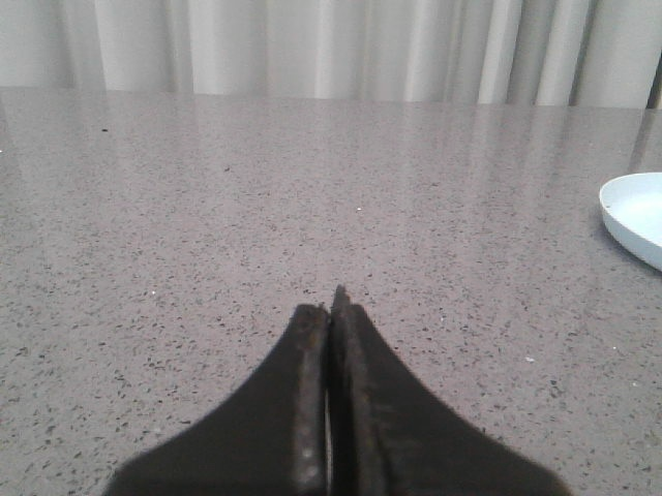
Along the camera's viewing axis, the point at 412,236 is 341 mm out.
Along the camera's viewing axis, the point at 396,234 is 344 mm out.
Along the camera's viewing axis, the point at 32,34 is 692 mm out.
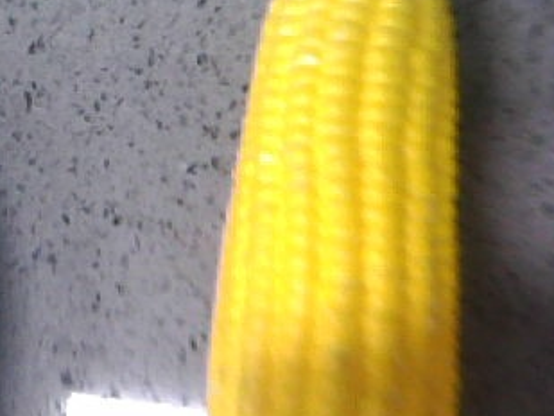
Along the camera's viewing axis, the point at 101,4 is 223 mm out.
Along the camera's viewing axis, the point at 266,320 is 158 mm out.
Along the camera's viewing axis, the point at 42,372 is 217 mm out.
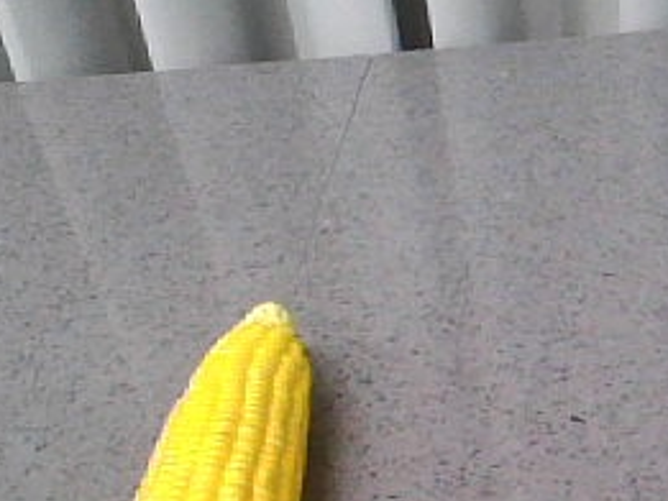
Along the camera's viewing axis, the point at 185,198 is 636 mm out.
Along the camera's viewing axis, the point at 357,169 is 630 mm out.
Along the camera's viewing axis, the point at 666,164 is 579 mm out.
